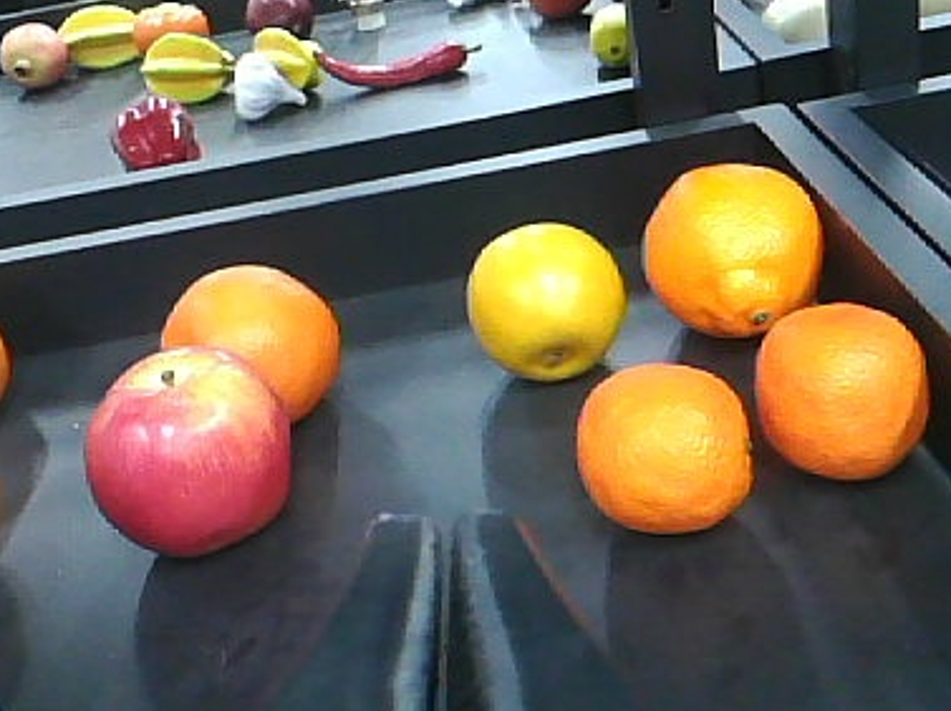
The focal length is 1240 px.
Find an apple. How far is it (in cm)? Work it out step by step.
Location: (185, 450)
Opposite edges: (187, 346), (187, 555)
Size in the image = 555 - 346 = 209 px
Physical size ≈ 9.9 cm
Depth = focal length * physical size / size in the image = 1240 * 9.9 / 209 = 58.7 cm
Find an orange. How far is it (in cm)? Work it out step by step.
Location: (662, 429)
Opposite edges: (657, 363), (670, 534)
Size in the image = sqrt((670 - 657)^2 + (534 - 363)^2) = 171 px
Physical size ≈ 7.2 cm
Depth = focal length * physical size / size in the image = 1240 * 7.2 / 171 = 52.2 cm
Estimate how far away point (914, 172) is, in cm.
68.2
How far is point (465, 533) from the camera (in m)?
0.119
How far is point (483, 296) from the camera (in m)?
0.665
